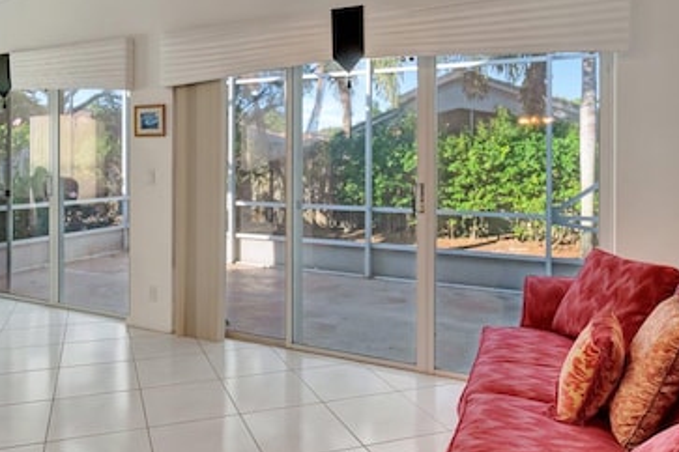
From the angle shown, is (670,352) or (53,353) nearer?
(670,352)

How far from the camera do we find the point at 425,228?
11.5 feet

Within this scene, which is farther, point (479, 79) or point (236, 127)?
point (236, 127)

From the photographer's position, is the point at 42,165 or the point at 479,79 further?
the point at 42,165

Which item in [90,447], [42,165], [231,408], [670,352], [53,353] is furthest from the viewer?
[42,165]

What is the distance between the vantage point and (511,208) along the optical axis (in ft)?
11.3

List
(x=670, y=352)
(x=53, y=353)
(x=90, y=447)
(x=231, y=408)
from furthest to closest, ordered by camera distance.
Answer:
1. (x=53, y=353)
2. (x=231, y=408)
3. (x=90, y=447)
4. (x=670, y=352)

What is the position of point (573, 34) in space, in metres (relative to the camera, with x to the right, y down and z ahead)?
(1.16, -0.98, 2.95)

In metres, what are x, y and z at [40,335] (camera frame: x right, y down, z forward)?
(-2.24, 0.81, 4.04)

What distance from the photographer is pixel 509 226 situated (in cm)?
348

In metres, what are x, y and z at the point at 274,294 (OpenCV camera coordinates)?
(-0.50, 0.49, 4.19)

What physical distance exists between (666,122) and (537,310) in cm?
112

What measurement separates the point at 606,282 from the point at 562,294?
397mm

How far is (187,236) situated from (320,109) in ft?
4.48

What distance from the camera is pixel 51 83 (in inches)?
173

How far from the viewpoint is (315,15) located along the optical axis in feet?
11.3

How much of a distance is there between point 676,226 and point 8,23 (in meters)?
5.17

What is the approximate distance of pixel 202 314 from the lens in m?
4.11

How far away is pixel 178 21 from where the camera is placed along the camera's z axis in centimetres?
392

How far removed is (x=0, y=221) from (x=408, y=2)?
14.4 feet

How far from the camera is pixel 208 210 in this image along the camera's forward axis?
13.3 feet

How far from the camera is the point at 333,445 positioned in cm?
264

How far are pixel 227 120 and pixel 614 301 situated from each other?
269 cm
